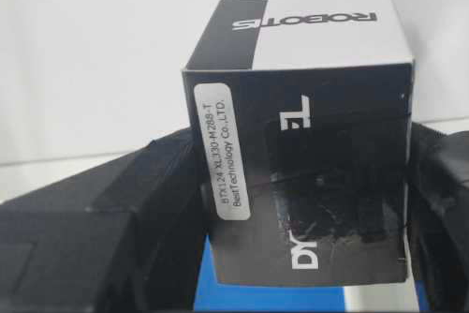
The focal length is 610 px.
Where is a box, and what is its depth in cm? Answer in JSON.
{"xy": [298, 80], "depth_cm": 11.9}
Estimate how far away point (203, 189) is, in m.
0.136
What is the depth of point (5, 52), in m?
0.210
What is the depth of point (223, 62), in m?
0.123
